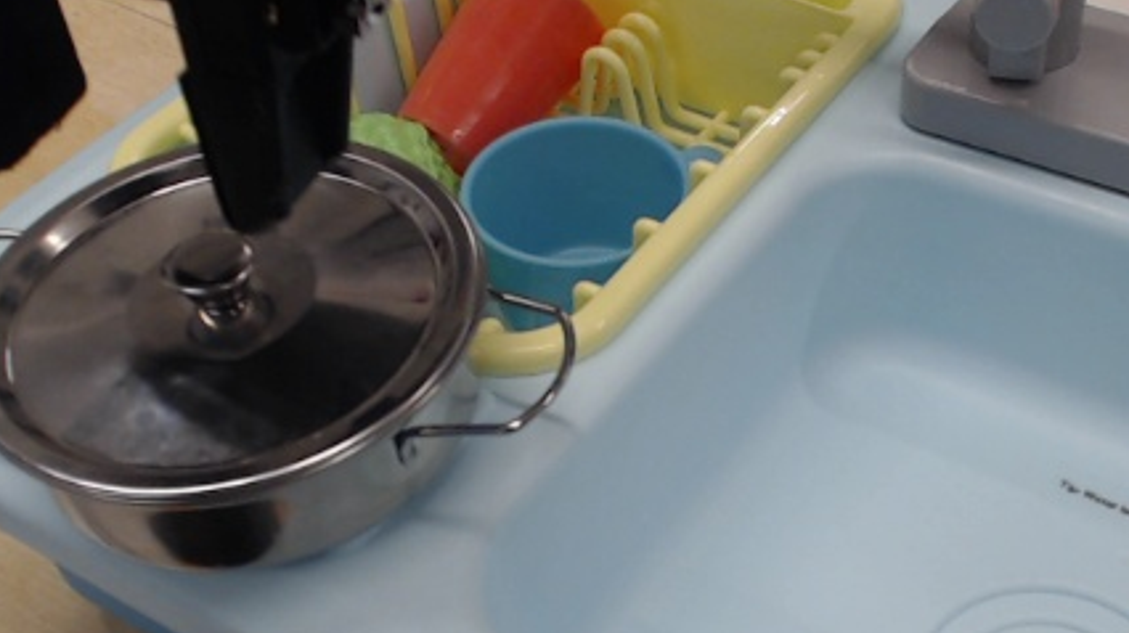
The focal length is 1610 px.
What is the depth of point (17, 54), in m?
0.281
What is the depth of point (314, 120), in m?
0.272
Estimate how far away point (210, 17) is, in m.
0.235
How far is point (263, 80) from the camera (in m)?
0.241
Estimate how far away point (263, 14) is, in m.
0.235
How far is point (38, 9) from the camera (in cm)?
28.3
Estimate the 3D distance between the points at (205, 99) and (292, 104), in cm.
1.9
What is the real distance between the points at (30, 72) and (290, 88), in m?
0.057
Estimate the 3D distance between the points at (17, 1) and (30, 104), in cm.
1.9
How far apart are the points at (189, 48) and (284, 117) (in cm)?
1.7
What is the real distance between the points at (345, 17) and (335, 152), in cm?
4.4
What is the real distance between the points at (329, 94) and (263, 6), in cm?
3.6
